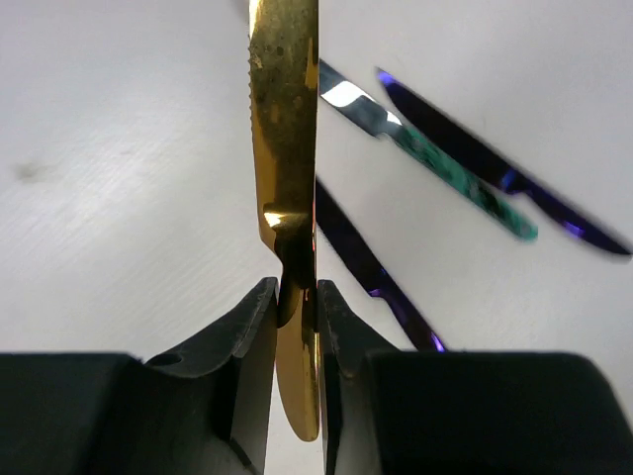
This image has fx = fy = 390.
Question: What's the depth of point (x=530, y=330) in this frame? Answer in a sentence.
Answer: From the viewpoint of this photo, point (x=530, y=330) is 10.5 inches away.

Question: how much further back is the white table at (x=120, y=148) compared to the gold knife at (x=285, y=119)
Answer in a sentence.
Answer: Relative to the gold knife at (x=285, y=119), the white table at (x=120, y=148) is further back by 4.5 inches.

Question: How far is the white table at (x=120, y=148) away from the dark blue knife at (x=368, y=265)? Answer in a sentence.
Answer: The distance of the white table at (x=120, y=148) from the dark blue knife at (x=368, y=265) is about 6.3 inches.

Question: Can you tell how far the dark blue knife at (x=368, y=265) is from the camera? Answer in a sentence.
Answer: The dark blue knife at (x=368, y=265) appears at a camera distance of 9.6 inches.

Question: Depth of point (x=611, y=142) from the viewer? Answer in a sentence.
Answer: The distance from the camera to point (x=611, y=142) comes out to 9.3 inches.

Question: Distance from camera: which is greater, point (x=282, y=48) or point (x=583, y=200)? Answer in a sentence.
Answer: Depth comparison of point (x=282, y=48) and point (x=583, y=200): the farther is point (x=583, y=200).

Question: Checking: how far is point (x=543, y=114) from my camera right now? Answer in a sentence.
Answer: In this image, the depth of point (x=543, y=114) is roughly 9.0 inches.

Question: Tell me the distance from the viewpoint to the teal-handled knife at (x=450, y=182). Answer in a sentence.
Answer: The teal-handled knife at (x=450, y=182) appears at a camera distance of 9.2 inches.

